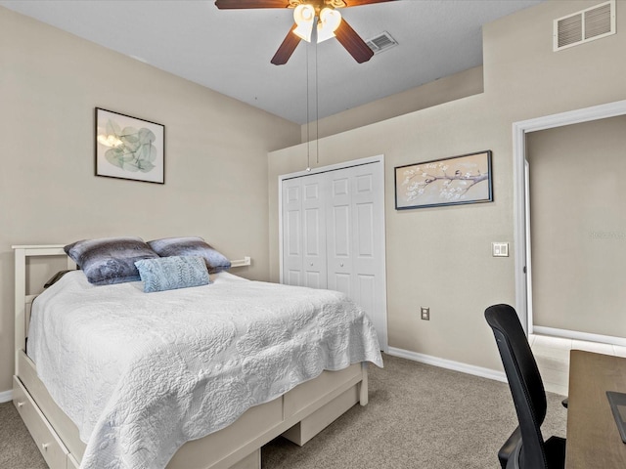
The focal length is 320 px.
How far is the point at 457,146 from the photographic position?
2846 millimetres

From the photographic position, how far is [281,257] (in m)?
4.26

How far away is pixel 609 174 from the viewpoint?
130 inches

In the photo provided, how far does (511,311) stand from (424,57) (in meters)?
2.83

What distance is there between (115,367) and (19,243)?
2.01 m

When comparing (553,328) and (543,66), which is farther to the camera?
(553,328)

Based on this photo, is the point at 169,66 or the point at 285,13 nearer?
the point at 285,13

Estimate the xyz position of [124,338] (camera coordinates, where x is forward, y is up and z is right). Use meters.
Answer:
(1.27, -0.41, -0.74)

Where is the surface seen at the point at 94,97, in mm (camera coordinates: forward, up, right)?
(2838, 1203, -1914)

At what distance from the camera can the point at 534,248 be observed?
147 inches

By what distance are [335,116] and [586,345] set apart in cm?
388

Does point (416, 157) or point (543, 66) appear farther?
point (416, 157)

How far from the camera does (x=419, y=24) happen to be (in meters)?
2.66

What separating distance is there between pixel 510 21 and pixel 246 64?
91.2 inches

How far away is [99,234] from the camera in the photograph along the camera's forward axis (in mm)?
2832

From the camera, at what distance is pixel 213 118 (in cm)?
376

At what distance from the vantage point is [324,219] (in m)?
3.80

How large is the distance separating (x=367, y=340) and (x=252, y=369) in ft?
3.10

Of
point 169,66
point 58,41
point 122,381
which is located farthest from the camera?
point 169,66

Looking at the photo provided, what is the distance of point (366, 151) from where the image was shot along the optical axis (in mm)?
3457

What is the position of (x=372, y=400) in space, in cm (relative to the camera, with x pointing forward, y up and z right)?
(232, -119, 42)

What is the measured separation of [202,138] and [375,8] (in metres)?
2.18

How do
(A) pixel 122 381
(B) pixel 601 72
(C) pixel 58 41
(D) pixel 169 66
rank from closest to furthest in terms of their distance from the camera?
1. (A) pixel 122 381
2. (B) pixel 601 72
3. (C) pixel 58 41
4. (D) pixel 169 66
